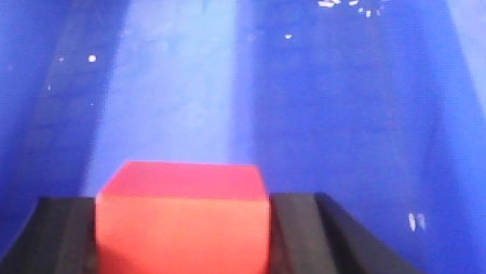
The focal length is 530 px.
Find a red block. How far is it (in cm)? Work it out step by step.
Pixel: (183, 230)
Edges: (100, 261), (267, 266)
Apparent span = sqrt((267 - 100)^2 + (266 - 261)^2) = 167 px
Actual span: about 3.1 cm
Distance from the camera = focal length * actual span / apparent span = 530 * 3.1 / 167 = 9.8 cm
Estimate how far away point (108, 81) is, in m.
0.501
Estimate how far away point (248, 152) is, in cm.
41.2
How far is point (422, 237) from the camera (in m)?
0.336
